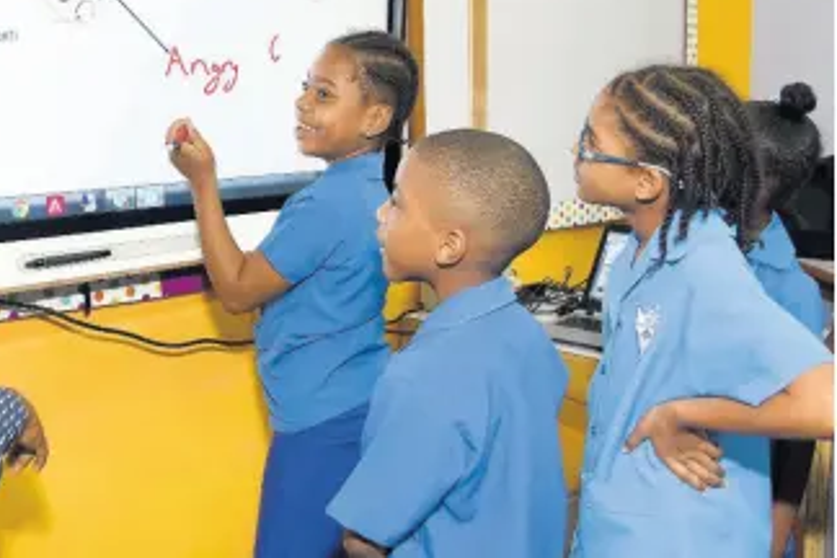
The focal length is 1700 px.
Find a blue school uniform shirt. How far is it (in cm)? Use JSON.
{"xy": [326, 298], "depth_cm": 274.4}
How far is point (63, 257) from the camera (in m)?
2.690
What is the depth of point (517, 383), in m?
2.257
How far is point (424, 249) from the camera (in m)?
2.375
